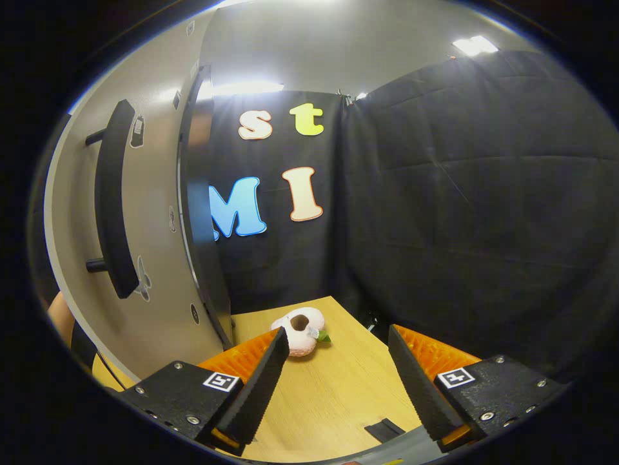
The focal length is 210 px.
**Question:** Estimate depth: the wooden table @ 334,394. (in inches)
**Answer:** 13.6in

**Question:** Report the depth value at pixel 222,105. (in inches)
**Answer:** 35.5in

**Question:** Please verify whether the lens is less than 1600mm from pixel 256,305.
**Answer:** yes

